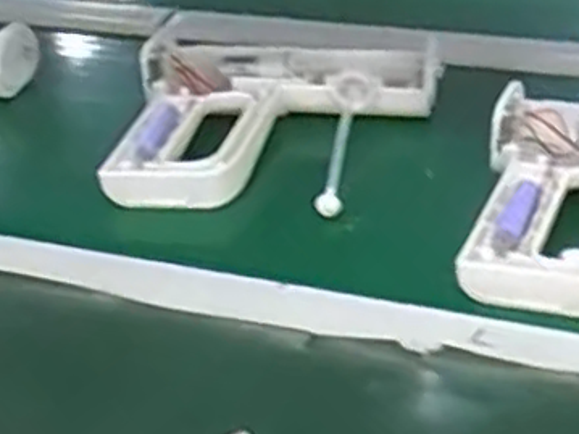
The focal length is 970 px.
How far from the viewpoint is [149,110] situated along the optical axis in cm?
69.7

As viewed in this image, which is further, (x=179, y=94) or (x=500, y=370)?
(x=179, y=94)

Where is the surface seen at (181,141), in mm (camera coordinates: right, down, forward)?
(-73, -52, 670)

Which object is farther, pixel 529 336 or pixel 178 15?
pixel 178 15

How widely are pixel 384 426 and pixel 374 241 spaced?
0.185 metres

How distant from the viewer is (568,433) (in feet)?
1.424

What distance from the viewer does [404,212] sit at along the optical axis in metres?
0.644

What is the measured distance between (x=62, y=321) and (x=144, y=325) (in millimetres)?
50

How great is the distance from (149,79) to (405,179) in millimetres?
206

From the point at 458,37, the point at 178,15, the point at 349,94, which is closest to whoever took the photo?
the point at 349,94

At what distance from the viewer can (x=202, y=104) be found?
70.2cm

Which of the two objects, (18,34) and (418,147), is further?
(18,34)

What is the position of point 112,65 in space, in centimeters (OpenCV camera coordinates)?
(-15.3, -13.1, 84.9)

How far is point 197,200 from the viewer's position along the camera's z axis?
62.0cm

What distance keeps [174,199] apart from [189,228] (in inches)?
0.92

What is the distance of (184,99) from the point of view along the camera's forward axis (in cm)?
70.7

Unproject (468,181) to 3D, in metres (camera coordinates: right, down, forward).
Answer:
(0.127, -0.025, 0.688)

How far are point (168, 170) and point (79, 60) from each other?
9.38 inches

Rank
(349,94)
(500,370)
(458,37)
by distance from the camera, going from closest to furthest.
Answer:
(500,370) → (349,94) → (458,37)

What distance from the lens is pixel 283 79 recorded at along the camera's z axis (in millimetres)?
726

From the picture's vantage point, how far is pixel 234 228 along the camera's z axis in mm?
638

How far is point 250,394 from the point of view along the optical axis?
46.9 centimetres

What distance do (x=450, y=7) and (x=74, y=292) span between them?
692 mm
